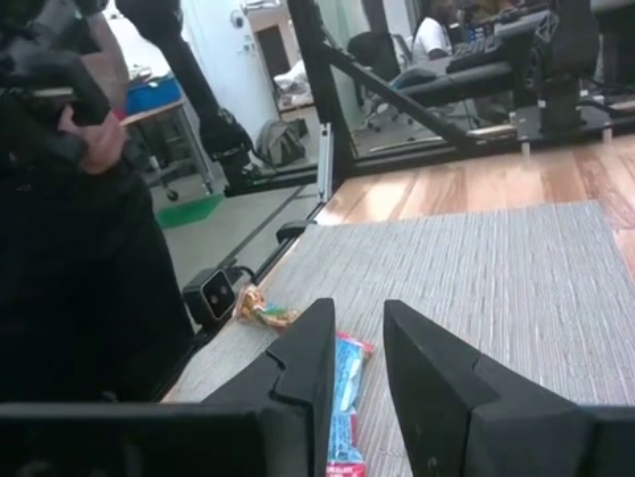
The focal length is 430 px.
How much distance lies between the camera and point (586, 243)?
1.326ft

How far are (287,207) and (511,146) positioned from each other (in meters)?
0.382

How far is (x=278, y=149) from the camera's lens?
13.987 feet

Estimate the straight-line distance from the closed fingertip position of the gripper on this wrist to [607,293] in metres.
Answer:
0.316

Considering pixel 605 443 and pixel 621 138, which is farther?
pixel 621 138

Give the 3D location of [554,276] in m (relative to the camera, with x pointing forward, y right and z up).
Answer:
(0.373, 0.207, -0.033)

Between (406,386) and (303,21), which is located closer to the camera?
(406,386)

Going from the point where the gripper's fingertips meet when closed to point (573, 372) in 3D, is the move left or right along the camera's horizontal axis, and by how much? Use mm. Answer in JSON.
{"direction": "right", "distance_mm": 158}

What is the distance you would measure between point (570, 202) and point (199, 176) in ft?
12.673

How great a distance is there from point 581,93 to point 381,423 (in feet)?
1.987

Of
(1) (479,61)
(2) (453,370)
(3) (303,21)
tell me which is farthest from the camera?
(1) (479,61)

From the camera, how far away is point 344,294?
1.453 feet

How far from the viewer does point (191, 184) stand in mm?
3994

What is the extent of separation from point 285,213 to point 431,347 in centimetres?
66.8

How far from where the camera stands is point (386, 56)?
12.440ft

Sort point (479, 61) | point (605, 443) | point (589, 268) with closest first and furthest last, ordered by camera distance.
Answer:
point (605, 443) < point (589, 268) < point (479, 61)

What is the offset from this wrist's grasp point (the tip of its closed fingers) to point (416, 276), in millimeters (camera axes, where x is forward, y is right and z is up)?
(327, 89, -19)

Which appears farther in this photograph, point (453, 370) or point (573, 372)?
point (573, 372)

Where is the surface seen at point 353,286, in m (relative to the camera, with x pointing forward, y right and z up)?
(0.454, 0.038, -0.051)

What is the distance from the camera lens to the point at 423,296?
1.318 ft

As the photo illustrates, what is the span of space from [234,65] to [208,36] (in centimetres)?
30.4

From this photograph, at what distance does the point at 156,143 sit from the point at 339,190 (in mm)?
3450

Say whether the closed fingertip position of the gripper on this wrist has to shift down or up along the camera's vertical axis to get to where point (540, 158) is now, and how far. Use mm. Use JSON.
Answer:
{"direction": "up", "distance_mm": 136}

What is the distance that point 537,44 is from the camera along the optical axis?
61.2 cm

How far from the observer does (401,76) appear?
3.855 ft

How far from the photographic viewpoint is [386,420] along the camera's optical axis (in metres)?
0.288

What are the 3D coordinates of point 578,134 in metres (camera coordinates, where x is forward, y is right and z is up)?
(0.623, 0.381, 0.152)
